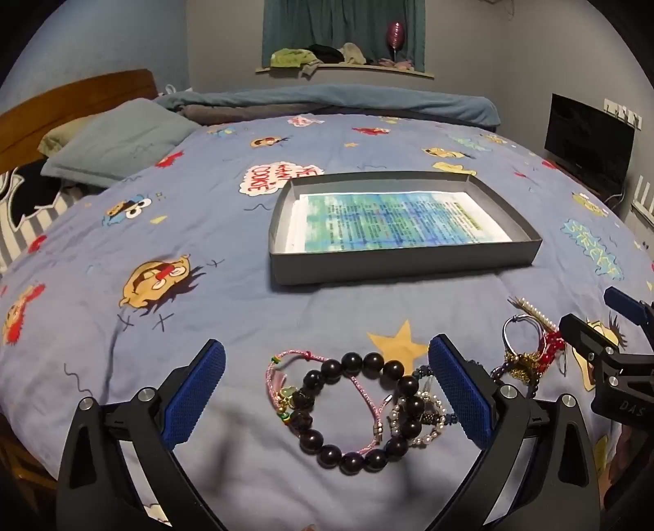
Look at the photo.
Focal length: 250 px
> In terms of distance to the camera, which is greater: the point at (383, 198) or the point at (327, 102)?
The point at (327, 102)
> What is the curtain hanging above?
It hangs above the windowsill with some cloth items on it.
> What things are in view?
Bed, pillows, shallow box, beaded bracelets, TV, curtain, balloon, gripper
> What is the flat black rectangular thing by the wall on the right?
It is a television or monitor screen.
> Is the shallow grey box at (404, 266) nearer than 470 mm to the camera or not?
Yep
